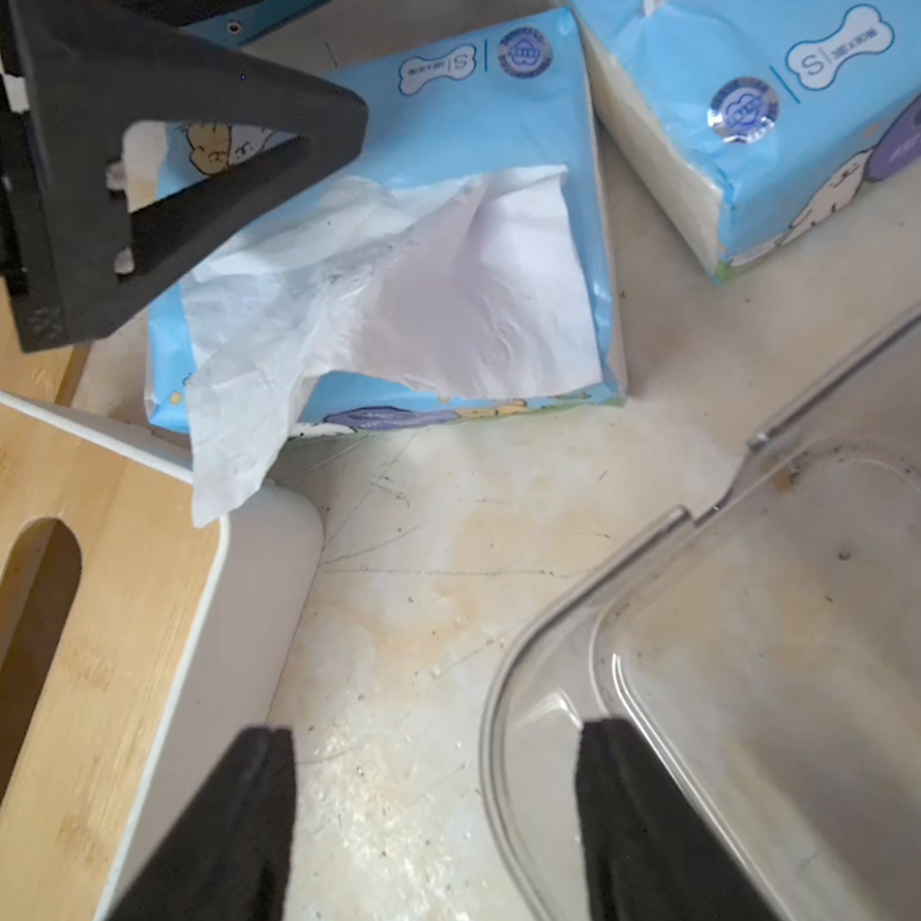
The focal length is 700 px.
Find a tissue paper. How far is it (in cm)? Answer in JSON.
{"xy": [422, 286], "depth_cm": 16.7}
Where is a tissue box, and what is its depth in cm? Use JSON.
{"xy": [788, 84], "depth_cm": 16.7}
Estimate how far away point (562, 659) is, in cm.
21.1
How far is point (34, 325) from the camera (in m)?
0.153
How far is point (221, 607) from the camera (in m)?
0.193
